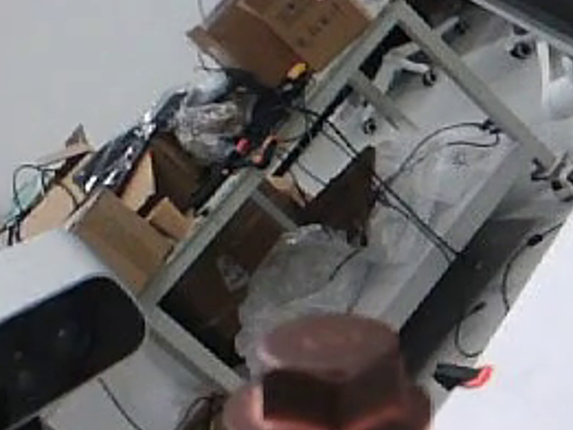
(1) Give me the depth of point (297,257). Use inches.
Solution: Roughly 85.8 in.
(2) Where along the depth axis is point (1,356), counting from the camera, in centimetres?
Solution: Close to 21.6 cm.
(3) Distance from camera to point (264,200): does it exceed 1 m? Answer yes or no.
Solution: Yes.
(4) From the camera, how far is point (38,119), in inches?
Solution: The camera is 131.9 in from point (38,119).
